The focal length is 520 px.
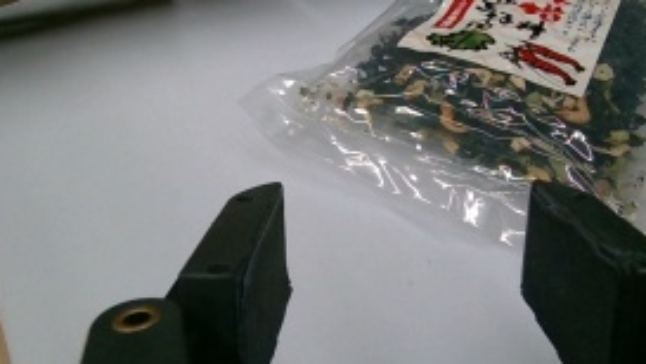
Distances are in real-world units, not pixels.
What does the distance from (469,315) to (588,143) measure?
99 mm

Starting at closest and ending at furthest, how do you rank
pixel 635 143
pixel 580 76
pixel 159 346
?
1. pixel 159 346
2. pixel 635 143
3. pixel 580 76

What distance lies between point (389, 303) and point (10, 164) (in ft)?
0.699

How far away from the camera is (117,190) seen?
259 mm

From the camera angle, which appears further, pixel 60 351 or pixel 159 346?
pixel 60 351

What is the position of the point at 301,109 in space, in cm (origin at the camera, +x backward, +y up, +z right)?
(-26.9, 3.7, -1.0)

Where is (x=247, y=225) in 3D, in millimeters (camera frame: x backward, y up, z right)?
(-85, -7, -12)

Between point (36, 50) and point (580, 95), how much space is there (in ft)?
1.113

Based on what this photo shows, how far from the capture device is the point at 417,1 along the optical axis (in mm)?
330

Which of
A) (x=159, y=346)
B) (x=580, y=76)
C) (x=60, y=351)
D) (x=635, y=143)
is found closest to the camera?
(x=159, y=346)

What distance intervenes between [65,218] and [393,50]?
18.6cm

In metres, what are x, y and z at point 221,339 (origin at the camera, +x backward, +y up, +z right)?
(-0.072, -0.022, -0.014)

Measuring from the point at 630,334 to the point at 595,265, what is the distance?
1.1 centimetres

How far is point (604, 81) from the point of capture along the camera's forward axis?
0.250 metres

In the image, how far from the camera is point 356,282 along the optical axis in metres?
0.209

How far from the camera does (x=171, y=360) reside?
0.060 m

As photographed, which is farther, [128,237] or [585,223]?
[128,237]

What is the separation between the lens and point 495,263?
0.681 ft

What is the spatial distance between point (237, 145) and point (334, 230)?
79mm

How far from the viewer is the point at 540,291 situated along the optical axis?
0.092 m

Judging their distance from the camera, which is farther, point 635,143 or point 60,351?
point 635,143

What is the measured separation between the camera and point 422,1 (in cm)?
33.0

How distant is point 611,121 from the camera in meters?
0.232
